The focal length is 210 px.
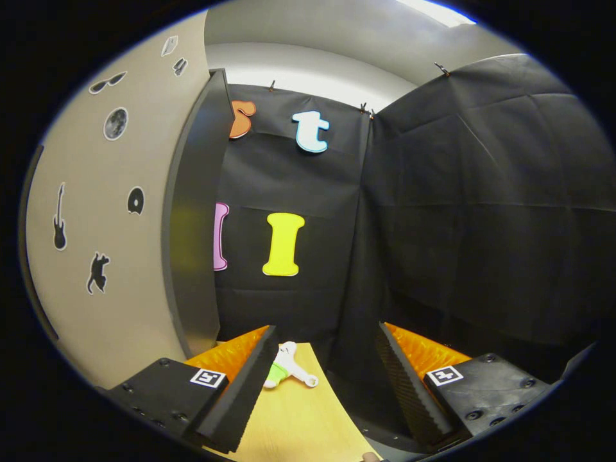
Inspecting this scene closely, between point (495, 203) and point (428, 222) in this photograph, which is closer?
point (495, 203)

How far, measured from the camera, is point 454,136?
17.19 inches

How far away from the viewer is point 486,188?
359 mm

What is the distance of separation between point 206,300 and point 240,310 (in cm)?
32.9

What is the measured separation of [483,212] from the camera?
0.37 meters

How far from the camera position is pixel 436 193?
50.9 centimetres

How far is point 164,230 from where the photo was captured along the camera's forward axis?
0.27m

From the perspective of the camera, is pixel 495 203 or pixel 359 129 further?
pixel 359 129

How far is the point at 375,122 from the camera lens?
2.673 ft

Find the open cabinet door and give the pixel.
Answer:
(106, 244)

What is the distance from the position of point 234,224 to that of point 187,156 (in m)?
0.45

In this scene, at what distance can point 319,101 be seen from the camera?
81.9 cm

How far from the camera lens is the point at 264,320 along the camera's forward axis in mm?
794

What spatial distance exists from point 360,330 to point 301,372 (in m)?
0.40

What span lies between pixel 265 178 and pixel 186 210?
45.8 cm

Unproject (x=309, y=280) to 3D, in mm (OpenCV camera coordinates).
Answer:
(3, 235, 830)

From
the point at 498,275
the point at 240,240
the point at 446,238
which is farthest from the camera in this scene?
the point at 240,240

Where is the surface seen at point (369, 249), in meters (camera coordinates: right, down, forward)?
(0.243, 0.085, 0.790)
